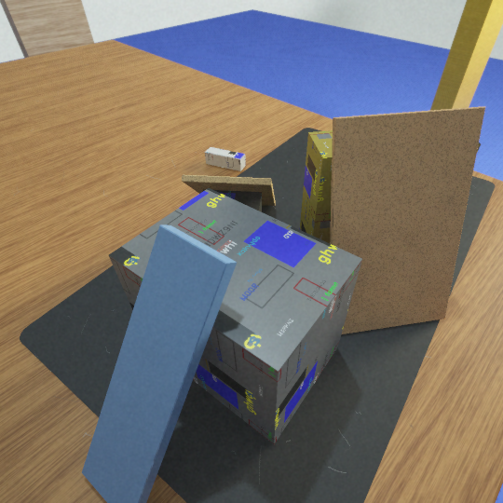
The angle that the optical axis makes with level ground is 44°.
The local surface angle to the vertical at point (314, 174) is 0°.
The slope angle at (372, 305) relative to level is 70°.
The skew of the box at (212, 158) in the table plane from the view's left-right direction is 23°.
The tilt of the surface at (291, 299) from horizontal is 0°.
